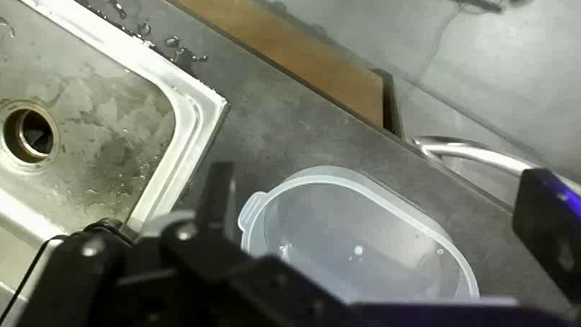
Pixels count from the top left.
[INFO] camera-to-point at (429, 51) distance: 1.4m.
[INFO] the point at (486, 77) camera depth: 1.4m.
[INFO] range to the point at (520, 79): 1.4m.
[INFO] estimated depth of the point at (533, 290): 0.6m.
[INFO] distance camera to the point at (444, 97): 1.5m.
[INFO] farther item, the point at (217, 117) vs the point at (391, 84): The point at (391, 84).
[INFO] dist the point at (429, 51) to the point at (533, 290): 1.0m.
